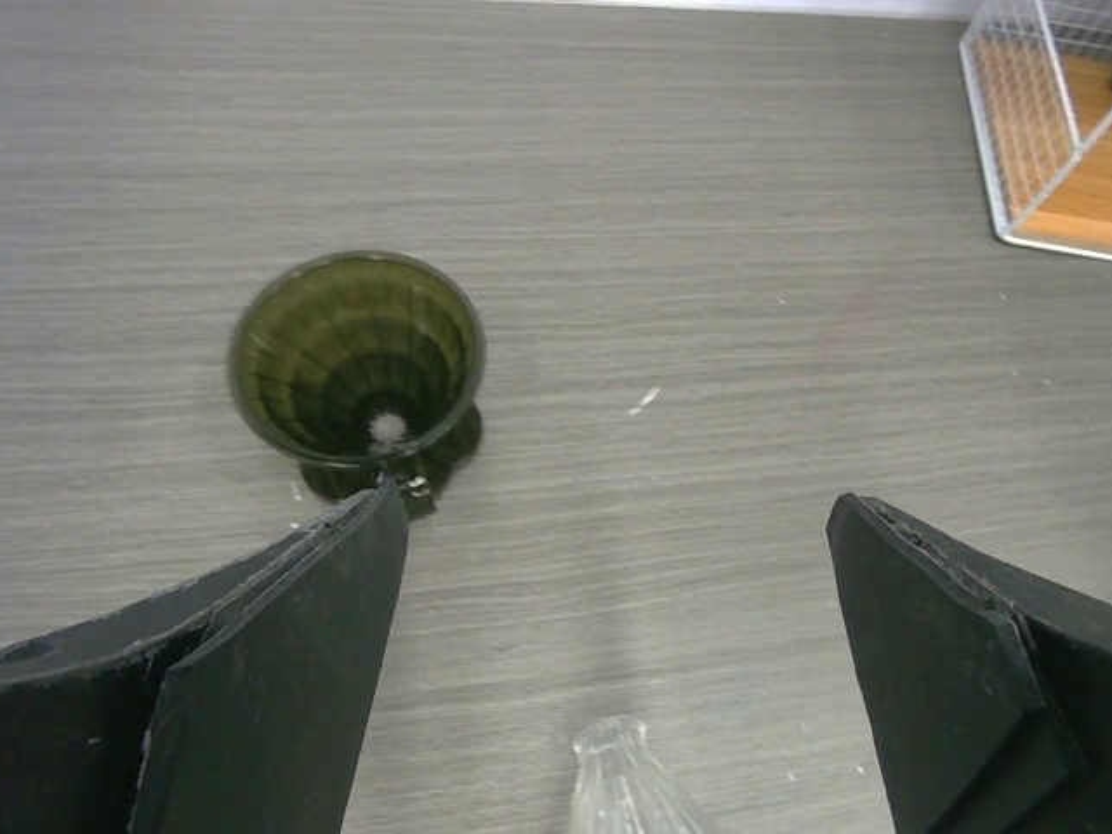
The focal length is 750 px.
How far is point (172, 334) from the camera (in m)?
0.398
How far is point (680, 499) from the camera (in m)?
0.400
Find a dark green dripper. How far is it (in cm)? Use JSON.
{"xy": [358, 337], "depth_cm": 36.4}
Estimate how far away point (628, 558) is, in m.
0.383
